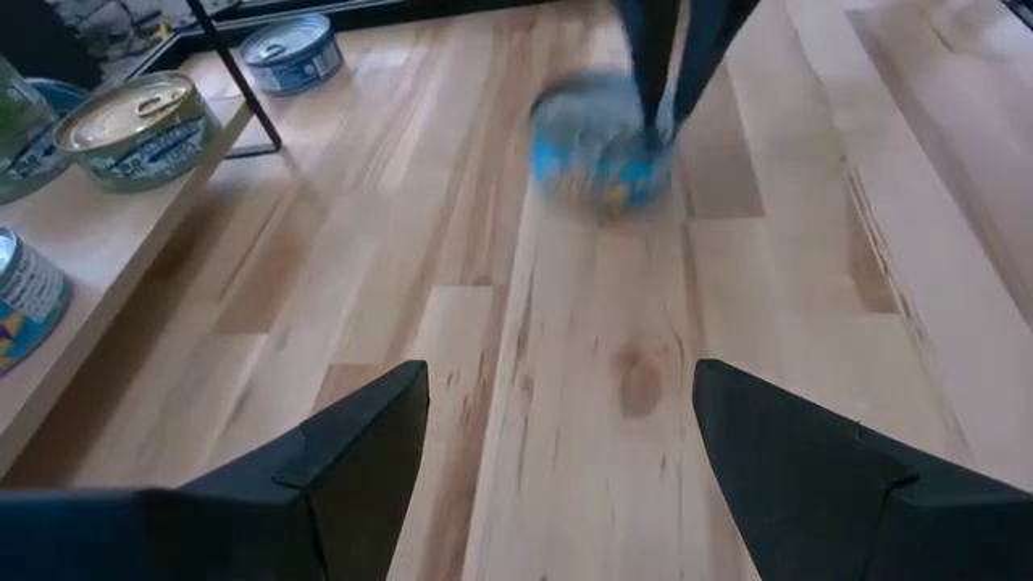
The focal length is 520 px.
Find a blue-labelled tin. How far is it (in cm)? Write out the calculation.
Pixel: (292, 54)
Opposite edges: (253, 71), (334, 39)
Span in the image = √((334 − 253)² + (71 − 39)²) = 87 px
Actual span ≈ 7.6 cm
Depth = focal length × actual span / span in the image = 520 × 7.6 / 87 = 45.4 cm
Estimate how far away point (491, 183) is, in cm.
33.4
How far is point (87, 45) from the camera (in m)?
3.19
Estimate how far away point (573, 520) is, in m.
0.20
